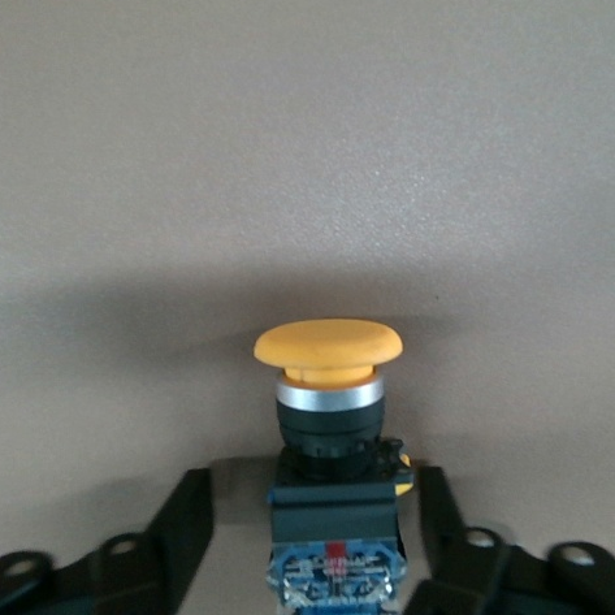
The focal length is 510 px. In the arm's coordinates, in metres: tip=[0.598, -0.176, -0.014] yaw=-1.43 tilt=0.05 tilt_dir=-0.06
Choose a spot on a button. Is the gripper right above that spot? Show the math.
Button: at (329, 434)
Where the gripper would land: (314, 488)
Gap right in the picture ≈ 0.006 m
Gap up in the picture ≈ 0.027 m
Picture right, in the arm's axes = (cos(yaw), sin(yaw)) = (cos(-1.43), sin(-1.43)) = (0.140, -0.990)
Picture up, in the arm's axes = (-sin(yaw), cos(yaw)) = (0.990, 0.140)
Move = gap right × picture right + gap up × picture up = 0.006 × (0.140, -0.990) + 0.027 × (0.990, 0.140) = (0.028, -0.002) m
Target = tip + move = (0.598, -0.176) + (0.028, -0.002) = (0.626, -0.178) m
Length of the move = √(0.028² + (-0.002)²) = 0.028 m
Lined up (within 0.02 m)? 0.028 ≥ 0.02, so no
